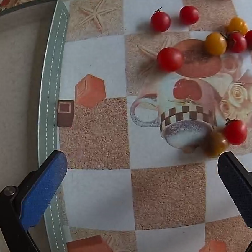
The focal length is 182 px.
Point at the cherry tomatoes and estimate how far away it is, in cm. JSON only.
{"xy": [169, 59], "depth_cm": 14.6}
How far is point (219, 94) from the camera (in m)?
0.157
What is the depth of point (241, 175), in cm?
7.7
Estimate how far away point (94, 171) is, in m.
0.148
